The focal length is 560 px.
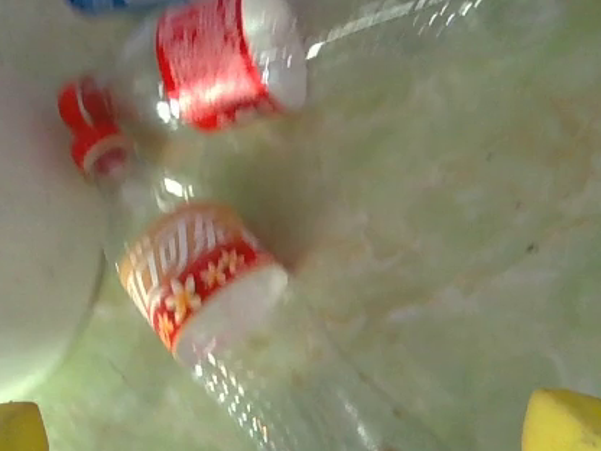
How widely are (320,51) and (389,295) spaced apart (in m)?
0.12

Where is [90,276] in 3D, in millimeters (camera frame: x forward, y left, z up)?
(320, 121, -29)

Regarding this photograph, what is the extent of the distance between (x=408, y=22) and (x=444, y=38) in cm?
1.9

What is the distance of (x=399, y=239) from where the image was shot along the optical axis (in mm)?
253

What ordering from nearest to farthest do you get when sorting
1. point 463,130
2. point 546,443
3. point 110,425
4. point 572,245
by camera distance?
point 546,443
point 572,245
point 463,130
point 110,425

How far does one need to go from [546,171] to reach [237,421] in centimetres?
17.8

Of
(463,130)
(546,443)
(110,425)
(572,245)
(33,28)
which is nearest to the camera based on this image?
(546,443)

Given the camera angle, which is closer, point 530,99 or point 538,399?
point 538,399

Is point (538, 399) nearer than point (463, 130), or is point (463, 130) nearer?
point (538, 399)

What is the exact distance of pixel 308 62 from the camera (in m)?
0.28

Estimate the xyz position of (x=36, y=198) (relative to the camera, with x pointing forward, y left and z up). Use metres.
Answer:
(0.280, 0.134, 0.014)

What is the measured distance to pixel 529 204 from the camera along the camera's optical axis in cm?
23.2

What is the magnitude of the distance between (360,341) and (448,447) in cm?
5.5

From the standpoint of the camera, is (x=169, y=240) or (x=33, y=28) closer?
(x=169, y=240)

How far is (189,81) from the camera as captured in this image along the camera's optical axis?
0.24 meters

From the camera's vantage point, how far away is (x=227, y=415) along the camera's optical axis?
0.28m

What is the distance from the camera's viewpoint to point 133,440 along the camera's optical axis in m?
0.31

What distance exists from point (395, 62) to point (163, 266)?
5.51 inches

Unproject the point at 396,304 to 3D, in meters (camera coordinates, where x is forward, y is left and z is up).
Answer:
(0.252, -0.042, -0.034)

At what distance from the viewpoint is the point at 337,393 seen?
25.9cm

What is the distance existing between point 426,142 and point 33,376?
10.19 inches

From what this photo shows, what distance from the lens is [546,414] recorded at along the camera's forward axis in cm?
8.8

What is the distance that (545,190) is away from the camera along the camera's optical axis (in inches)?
9.05
